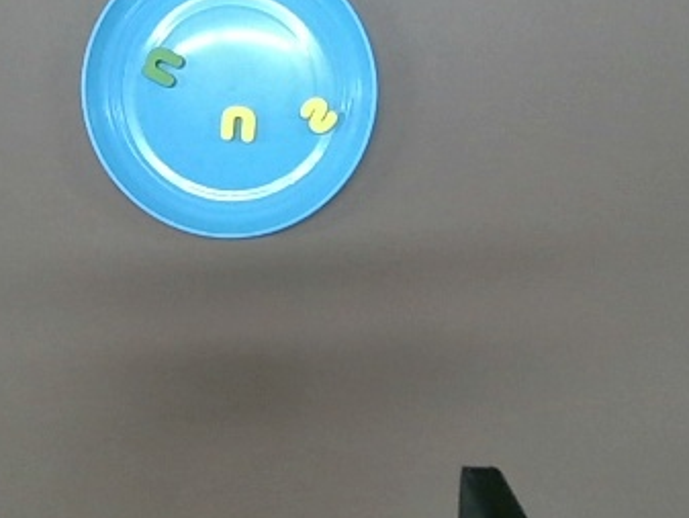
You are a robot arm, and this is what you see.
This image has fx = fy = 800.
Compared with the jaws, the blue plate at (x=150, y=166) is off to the left.
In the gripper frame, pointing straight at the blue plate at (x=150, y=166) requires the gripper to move up.
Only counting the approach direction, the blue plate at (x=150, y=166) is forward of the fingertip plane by 390 mm.
